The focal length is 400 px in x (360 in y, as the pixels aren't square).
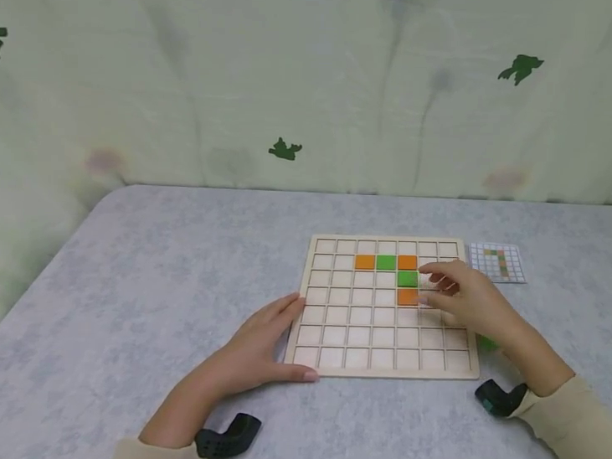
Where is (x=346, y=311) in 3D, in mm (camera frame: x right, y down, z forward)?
(50, 115, 512)

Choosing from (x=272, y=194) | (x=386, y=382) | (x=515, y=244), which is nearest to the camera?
(x=386, y=382)

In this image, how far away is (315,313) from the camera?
1.689 feet

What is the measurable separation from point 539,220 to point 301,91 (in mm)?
412

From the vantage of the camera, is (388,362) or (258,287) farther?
(258,287)

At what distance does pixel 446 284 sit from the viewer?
0.48 m

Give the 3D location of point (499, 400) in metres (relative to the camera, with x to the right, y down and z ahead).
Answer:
(0.199, 0.200, 0.390)

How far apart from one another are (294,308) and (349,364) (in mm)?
98

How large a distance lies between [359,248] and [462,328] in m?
0.19

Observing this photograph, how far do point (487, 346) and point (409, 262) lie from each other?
161 mm

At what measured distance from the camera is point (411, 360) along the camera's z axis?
45.6 cm

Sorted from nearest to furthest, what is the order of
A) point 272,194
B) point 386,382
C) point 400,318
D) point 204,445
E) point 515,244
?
1. point 204,445
2. point 386,382
3. point 400,318
4. point 515,244
5. point 272,194

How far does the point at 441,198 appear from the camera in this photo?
2.067ft

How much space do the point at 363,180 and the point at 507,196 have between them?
24.0 cm

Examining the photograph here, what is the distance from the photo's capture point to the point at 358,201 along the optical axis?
646mm

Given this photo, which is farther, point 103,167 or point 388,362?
point 103,167

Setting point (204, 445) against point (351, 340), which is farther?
point (351, 340)

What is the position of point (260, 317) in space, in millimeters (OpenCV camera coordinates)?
(-51, 113, 494)

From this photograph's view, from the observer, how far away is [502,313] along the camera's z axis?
1.286 feet

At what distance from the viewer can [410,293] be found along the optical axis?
20.19 inches

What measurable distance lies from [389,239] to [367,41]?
290 millimetres

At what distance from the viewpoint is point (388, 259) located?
552 mm

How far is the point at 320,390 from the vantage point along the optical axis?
454mm
